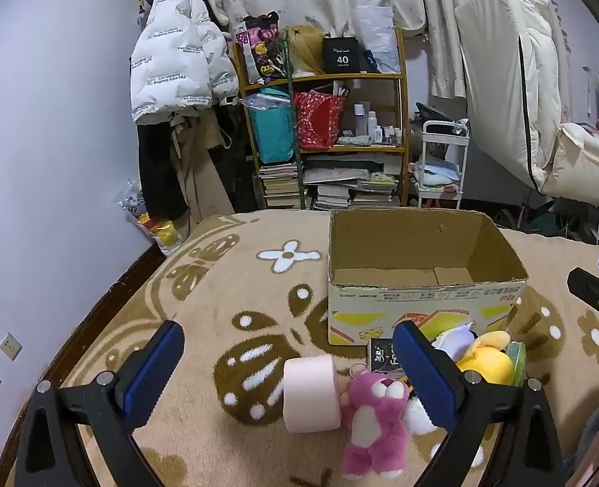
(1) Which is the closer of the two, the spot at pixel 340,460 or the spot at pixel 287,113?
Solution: spot at pixel 340,460
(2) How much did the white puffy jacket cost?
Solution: Can't tell from the photo.
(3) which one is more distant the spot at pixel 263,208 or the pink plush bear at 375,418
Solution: spot at pixel 263,208
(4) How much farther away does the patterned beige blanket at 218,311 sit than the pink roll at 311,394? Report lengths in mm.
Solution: 149
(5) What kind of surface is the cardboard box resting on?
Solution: It is resting on a beige blanket with brown and white flower and butterfly patterns.
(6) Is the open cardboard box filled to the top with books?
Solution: No, the inside of the box that can be seen looks empty.
